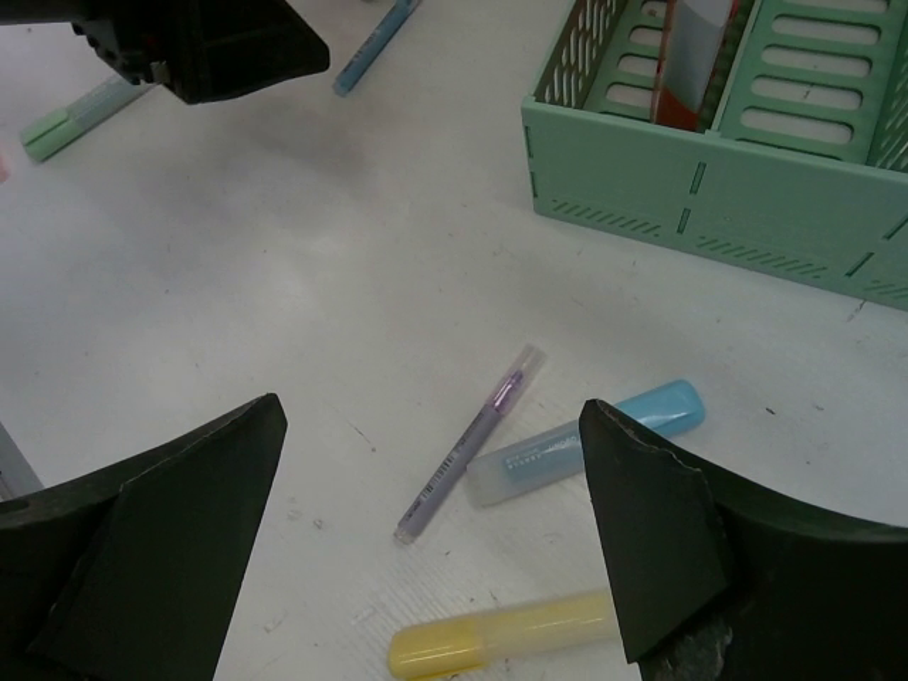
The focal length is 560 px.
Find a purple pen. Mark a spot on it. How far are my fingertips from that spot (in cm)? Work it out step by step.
Where the fingertips would meet: pixel (430, 410), depth ≈ 14.9 cm
Purple pen: pixel (521, 372), depth ≈ 29.9 cm
Ahead = object depth - fingertip depth = 29.9 - 14.9 = 15.0 cm
Right of the fingertips ≈ 4.2 cm
Down from the fingertips ≈ -0.4 cm
Distance = sqrt(ahead^2 + right^2 + down^2) = sqrt(15.0^2 + 4.2^2 + (-0.4)^2) = 15.6 cm
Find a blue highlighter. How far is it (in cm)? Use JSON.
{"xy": [670, 410], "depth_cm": 26.1}
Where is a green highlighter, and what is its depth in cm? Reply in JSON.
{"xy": [54, 131], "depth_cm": 42.3}
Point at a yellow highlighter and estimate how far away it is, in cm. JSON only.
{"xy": [440, 649], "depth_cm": 24.4}
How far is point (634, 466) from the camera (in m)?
0.106
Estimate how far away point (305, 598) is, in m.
0.283
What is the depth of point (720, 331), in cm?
28.5
